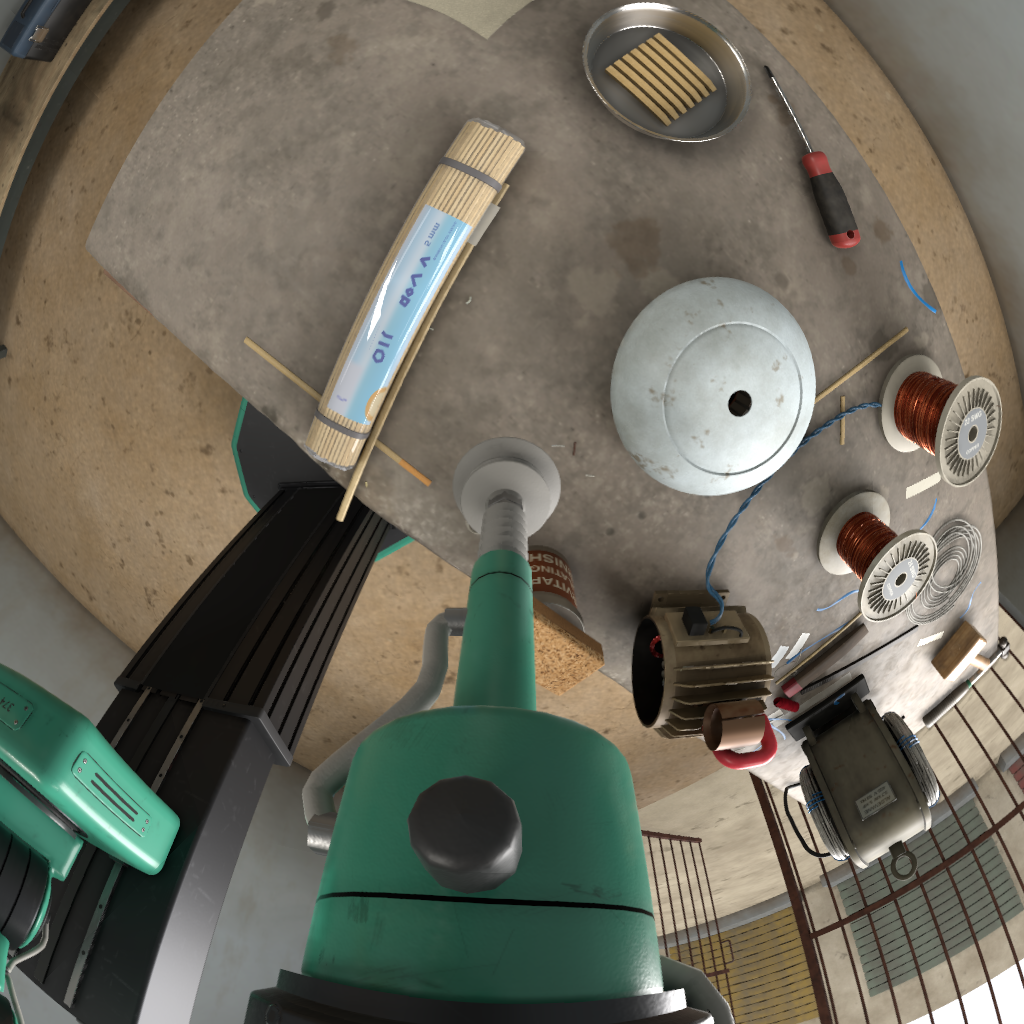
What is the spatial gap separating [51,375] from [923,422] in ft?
7.85

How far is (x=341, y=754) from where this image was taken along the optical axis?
3.04 inches

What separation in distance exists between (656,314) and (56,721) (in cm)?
59.6

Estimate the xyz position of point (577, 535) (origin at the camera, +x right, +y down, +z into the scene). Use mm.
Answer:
(71, 25, 492)

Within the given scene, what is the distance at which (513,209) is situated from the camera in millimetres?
341

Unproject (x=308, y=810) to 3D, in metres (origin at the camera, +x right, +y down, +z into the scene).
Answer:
(-0.037, 0.054, 0.066)

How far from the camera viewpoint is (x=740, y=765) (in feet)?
1.21

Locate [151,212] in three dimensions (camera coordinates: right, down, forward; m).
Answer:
(-0.392, -0.325, 0.313)

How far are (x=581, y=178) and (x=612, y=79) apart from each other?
0.348 feet

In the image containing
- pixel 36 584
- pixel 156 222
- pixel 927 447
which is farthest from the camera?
pixel 36 584

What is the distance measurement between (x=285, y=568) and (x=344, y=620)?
13.7 cm

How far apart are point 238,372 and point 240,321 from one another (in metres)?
0.05

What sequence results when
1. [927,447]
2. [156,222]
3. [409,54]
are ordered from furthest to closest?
[927,447] → [156,222] → [409,54]

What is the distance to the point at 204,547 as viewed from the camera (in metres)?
1.42

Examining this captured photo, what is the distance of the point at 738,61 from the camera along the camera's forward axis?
22.6 cm

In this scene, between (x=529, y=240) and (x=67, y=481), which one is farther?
(x=67, y=481)

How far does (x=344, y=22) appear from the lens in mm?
235

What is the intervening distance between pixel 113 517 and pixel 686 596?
2.02 meters

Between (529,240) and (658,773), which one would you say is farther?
(658,773)

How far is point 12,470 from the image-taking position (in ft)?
4.15

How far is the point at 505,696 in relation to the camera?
0.280 feet

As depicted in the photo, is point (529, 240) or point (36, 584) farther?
point (36, 584)

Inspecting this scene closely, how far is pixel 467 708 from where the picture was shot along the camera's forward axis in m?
0.06
